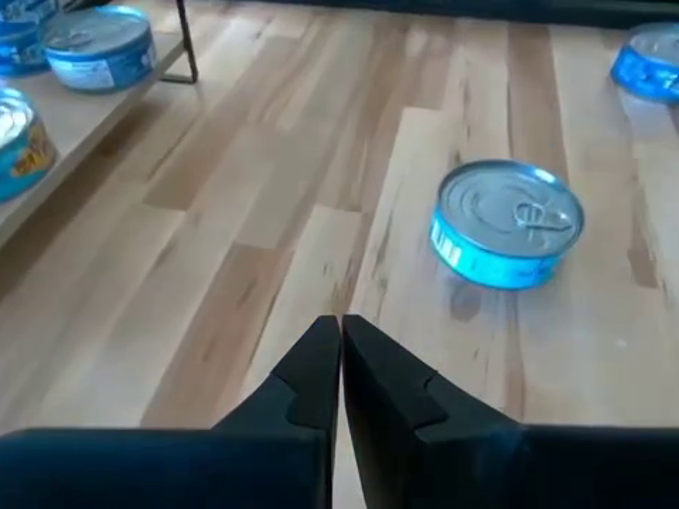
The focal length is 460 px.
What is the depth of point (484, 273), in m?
0.27
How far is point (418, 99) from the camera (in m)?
0.42
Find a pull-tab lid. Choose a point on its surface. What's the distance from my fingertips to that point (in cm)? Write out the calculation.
Where the fingertips would meet: pixel (344, 338), depth ≈ 11.0 cm
Pull-tab lid: pixel (507, 224), depth ≈ 27.0 cm
Forward = object depth - fingertip depth = 27.0 - 11.0 = 16.0 cm
Right of the fingertips ≈ 11.1 cm
Down from the fingertips ≈ -4.0 cm
Straight-line distance = sqrt(forward^2 + right^2 + down^2) = sqrt(16.0^2 + 11.1^2 + (-4.0)^2) = 19.9 cm
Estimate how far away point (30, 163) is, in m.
0.28
